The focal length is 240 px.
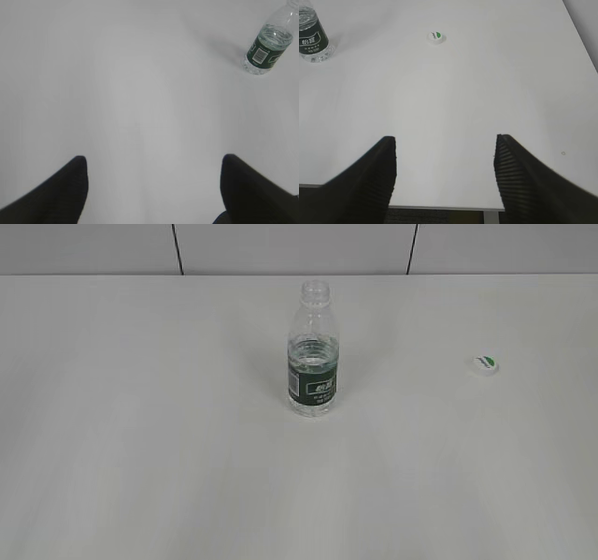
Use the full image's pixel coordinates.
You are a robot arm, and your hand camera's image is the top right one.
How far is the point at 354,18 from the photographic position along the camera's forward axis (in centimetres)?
57.4

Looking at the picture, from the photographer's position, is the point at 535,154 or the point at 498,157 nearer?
the point at 498,157

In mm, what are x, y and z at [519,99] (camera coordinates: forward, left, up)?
(443, -134, 23)

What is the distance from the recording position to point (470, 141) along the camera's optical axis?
0.39m

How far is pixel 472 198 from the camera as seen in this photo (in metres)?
0.34

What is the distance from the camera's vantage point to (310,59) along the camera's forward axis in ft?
1.45

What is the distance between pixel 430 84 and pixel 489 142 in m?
0.16

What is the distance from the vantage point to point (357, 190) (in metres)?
0.07

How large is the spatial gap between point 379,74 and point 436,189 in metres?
0.26

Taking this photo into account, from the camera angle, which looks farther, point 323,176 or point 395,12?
point 395,12

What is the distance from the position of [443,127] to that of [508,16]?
36.8 cm

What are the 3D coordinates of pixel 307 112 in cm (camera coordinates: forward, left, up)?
(41.6, 24.6, -0.1)

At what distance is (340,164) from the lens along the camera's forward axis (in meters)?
0.36

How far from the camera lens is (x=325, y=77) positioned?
0.46 metres

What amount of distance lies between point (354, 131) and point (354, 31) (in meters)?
0.27

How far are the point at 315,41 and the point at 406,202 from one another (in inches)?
12.31

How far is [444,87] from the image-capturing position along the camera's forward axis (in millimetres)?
457

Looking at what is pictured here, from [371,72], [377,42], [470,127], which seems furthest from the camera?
[377,42]

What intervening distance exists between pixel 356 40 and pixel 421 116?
0.26m

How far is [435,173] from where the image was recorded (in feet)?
1.18

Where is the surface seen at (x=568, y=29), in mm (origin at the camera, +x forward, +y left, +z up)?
(567, -290, 198)

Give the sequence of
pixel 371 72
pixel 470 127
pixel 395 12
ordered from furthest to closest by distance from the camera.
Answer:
pixel 395 12 > pixel 371 72 > pixel 470 127
